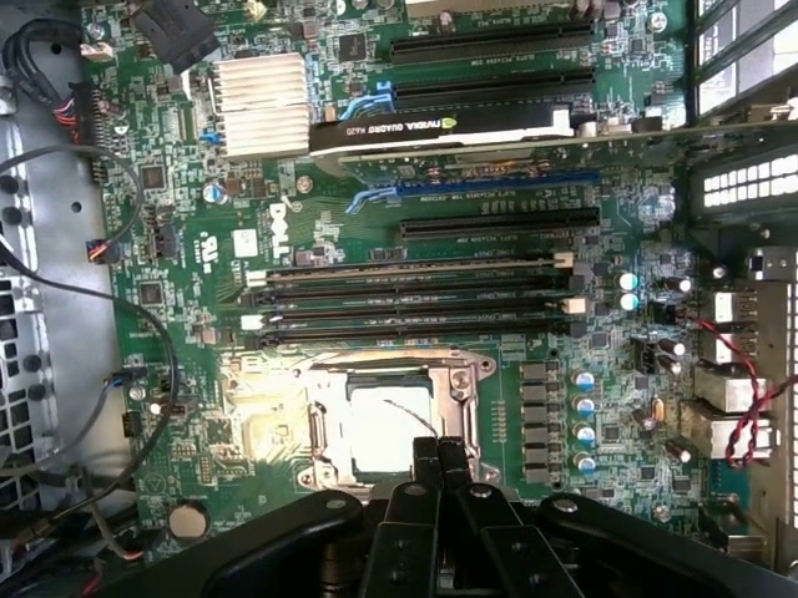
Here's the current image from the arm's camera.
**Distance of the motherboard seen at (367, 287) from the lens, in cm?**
roughly 23.9 centimeters

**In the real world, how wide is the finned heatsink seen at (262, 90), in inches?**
roughly 1.7 inches

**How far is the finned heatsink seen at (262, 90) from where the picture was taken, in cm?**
roughly 22.9 centimeters

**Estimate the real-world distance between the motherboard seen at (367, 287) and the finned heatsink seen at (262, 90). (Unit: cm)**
roughly 10.5 centimeters

